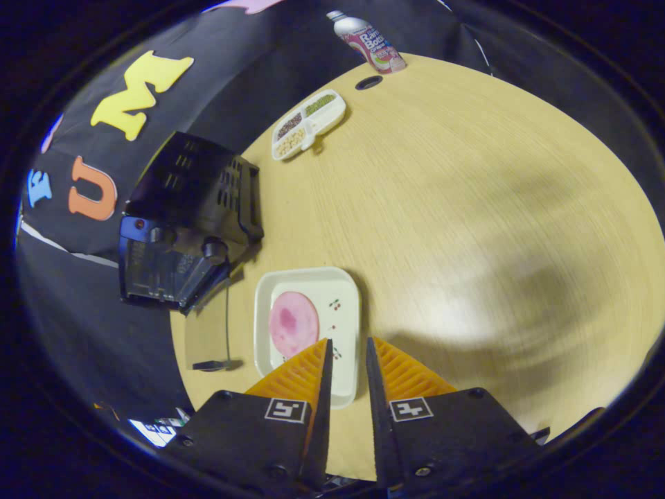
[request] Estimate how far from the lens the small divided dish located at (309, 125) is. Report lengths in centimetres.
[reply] Approximately 30.6 centimetres.
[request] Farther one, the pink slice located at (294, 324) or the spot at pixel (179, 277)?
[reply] That would be the spot at pixel (179, 277).
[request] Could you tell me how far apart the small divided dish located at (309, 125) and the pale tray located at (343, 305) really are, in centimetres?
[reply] Straight line: 31.0 centimetres.
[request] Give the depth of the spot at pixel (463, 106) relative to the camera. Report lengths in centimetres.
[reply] The depth is 16.2 centimetres.
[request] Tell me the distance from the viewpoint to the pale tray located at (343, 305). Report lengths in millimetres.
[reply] 193 millimetres.
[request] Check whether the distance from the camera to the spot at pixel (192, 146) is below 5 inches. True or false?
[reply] False
